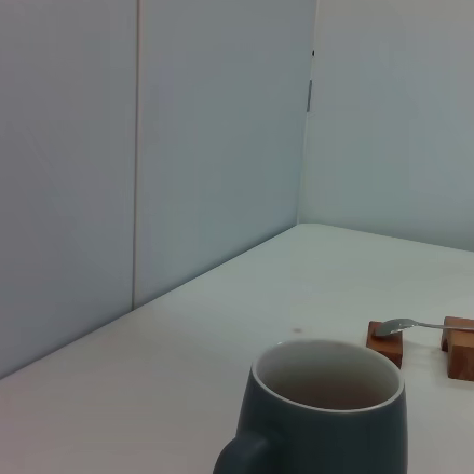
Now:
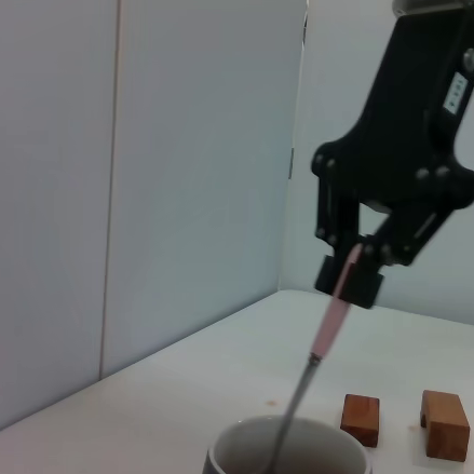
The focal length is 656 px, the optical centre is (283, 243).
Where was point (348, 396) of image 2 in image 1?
[371, 323]
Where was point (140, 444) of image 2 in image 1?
[178, 368]
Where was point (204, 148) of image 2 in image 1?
[225, 82]
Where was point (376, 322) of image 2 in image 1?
[394, 253]
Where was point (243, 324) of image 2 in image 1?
[265, 257]
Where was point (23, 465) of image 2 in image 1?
[70, 388]
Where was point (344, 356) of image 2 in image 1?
[365, 286]
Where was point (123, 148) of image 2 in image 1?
[148, 83]
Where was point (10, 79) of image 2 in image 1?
[39, 14]
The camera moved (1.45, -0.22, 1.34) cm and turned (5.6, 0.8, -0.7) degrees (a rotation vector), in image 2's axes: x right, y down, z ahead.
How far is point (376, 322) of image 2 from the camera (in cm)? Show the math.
Same point in image 1: (394, 253)
Lens distortion: small
With the camera's turn undone = (394, 253) rotated by (-5.6, -0.8, 0.7) degrees = (385, 319)
Disparity in x = 385 - 376 = 9 px, too small to triangulate
Depth by eye ≈ 83.2 cm
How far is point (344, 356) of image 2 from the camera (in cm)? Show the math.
Same point in image 1: (365, 286)
Lens distortion: small
With the camera's turn undone = (365, 286) rotated by (-5.6, -0.8, 0.7) degrees = (356, 352)
Disparity in x = 356 - 344 = 12 px
Pixels from centre = 356 - 283 = 73 px
Depth = (focal length · move right - pixels from centre · move ahead) / disparity = (656 · 1.45 - 73 · 1.34) / 12 = (951.2 - 97.82) / 12 = 853.38 / 12 = 71.1 cm
